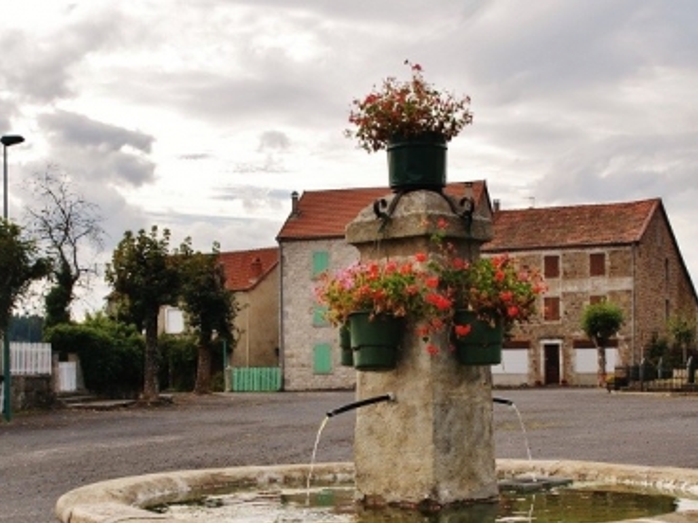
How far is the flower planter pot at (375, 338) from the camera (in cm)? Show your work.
Edge pixels: (368, 312), (368, 371)
Real span: about 29.5 cm
Span in pixels = 371 - 312 = 59 px
Focal length: about 1050 px
Distance from the camera = focal length * real span / span in pixels = 1050 * 29.5 / 59 = 525.0 cm
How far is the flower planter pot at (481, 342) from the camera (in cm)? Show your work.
Edge pixels: (471, 311), (471, 366)
Real span: about 27.5 cm
Span in pixels = 366 - 311 = 55 px
Distance from the camera = focal length * real span / span in pixels = 1050 * 27.5 / 55 = 525.0 cm
